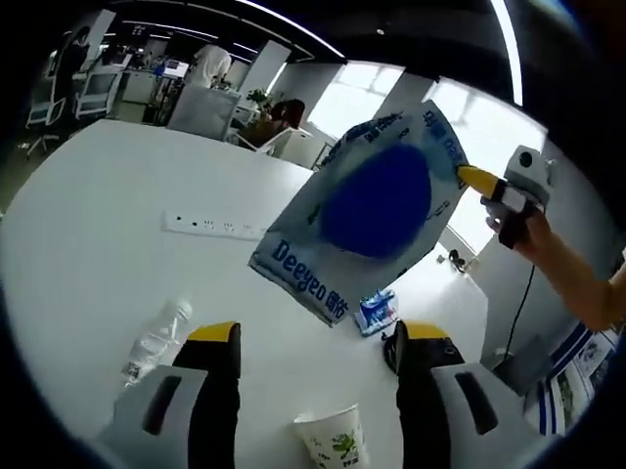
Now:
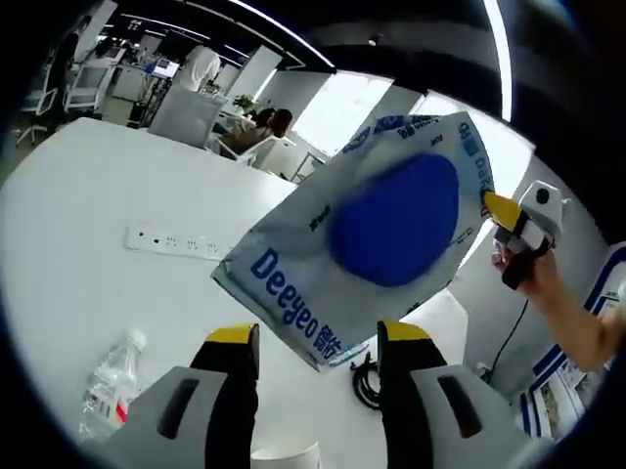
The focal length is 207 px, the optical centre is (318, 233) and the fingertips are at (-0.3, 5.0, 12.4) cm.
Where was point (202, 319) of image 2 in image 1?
[241, 291]
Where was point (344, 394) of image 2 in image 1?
[376, 361]
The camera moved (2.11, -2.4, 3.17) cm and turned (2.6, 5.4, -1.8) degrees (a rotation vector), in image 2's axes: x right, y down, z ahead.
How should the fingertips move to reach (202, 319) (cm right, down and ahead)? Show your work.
Same point in image 1: (241, 291)
Lens distortion: too large to triangulate
Depth by eye ~ 24.1 cm
Right of the camera ~ -16.4 cm
Down from the camera ~ 12.3 cm
From the fingertips = (right, down, depth) - fingertips = (-16.4, 12.3, 24.1) - (-0.3, 5.0, 12.4) = (-16.1, 7.3, 11.7) cm
Would the fingertips close on that exact spot? no
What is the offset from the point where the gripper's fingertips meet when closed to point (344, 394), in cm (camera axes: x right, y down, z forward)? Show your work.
Same point in image 1: (376, 361)
Lens distortion: too large to triangulate
Depth by eye ~ 26.5 cm
Right of the camera ~ 4.4 cm
Down from the camera ~ 26.9 cm
From the fingertips = (right, down, depth) - fingertips = (4.4, 26.9, 26.5) - (-0.3, 5.0, 12.4) = (4.7, 21.9, 14.1) cm
Would the fingertips close on that exact spot? no
